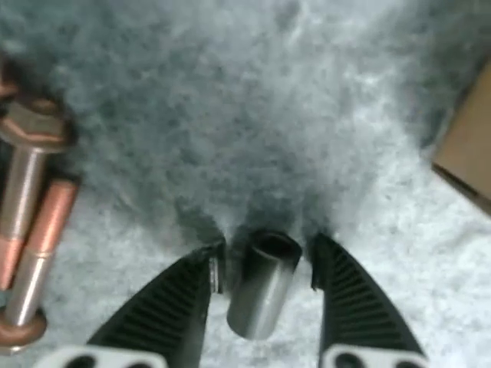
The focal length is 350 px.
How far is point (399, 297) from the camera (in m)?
0.121
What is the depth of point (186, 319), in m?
0.085
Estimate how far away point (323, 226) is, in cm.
10.9
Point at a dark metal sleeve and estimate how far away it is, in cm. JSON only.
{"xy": [265, 284], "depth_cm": 10.3}
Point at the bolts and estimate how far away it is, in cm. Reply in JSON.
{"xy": [47, 228], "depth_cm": 10.6}
